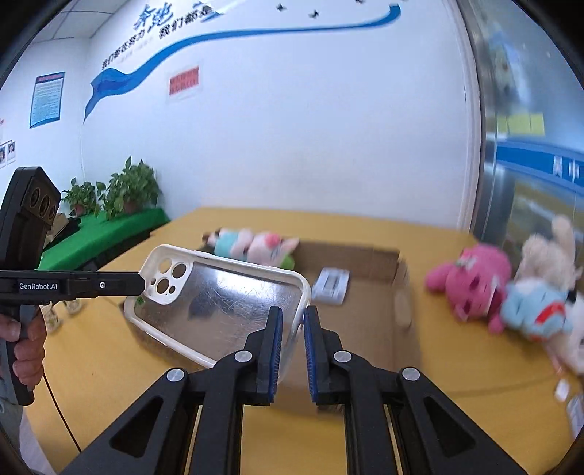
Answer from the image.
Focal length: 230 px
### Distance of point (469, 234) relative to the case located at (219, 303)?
1036 mm

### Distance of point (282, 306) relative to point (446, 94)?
1027 mm

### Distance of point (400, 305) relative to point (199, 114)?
1180 mm

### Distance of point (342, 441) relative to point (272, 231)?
674 mm

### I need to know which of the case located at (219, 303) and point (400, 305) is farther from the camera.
point (400, 305)

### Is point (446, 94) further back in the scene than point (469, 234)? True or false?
false

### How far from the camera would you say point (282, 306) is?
142 mm

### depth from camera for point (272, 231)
782 mm

